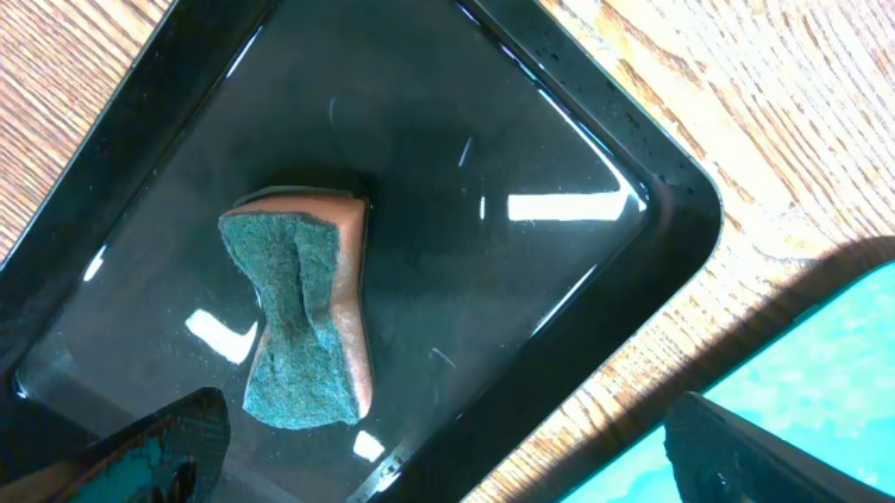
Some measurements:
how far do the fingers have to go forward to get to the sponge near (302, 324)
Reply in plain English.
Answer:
Along the tool axis, the sponge near (302, 324) sits beyond the tool tip by 2.9 inches.
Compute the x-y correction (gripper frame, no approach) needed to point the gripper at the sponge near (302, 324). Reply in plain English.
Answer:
In the gripper's own frame, pointing the fingers straight at the sponge near (302, 324) calls for a shift of 2.2 inches to the left and 1.2 inches down.
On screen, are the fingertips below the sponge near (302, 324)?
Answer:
Yes.
